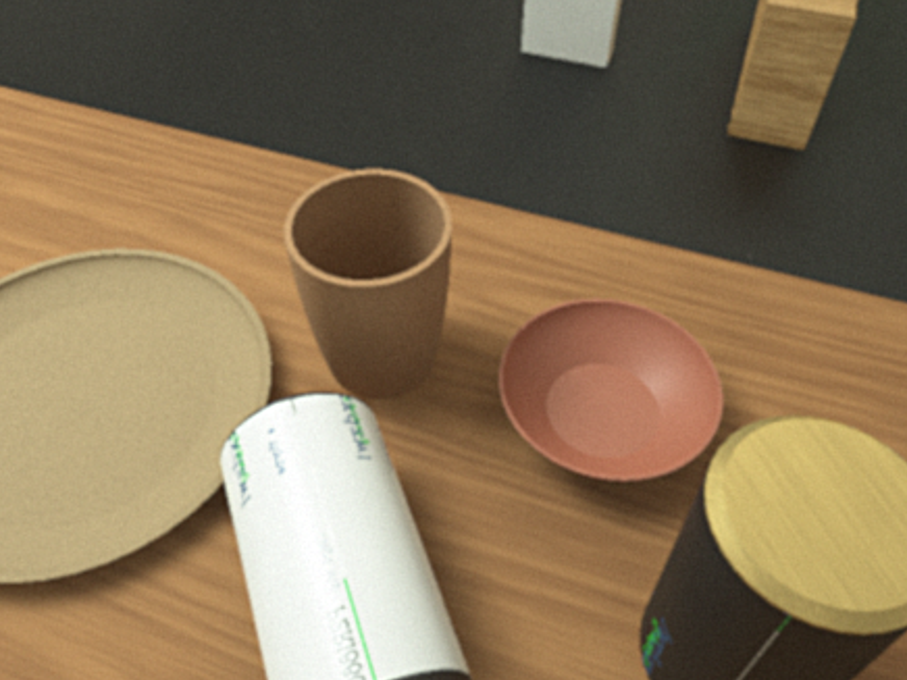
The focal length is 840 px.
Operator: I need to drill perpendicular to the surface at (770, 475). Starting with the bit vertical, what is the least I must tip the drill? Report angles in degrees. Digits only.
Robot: 0
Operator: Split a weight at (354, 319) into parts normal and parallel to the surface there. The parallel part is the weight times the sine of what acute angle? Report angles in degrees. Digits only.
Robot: 87
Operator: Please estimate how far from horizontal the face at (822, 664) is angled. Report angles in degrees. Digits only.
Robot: 90
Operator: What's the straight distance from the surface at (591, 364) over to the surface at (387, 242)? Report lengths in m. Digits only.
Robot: 0.12
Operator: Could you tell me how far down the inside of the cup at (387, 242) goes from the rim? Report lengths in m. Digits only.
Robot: 0.09
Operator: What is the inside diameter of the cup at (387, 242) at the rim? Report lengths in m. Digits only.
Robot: 0.07
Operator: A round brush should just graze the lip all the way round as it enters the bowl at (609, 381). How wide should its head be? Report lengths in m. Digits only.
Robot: 0.10
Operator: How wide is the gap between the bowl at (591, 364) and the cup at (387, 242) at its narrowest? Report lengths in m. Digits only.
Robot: 0.03
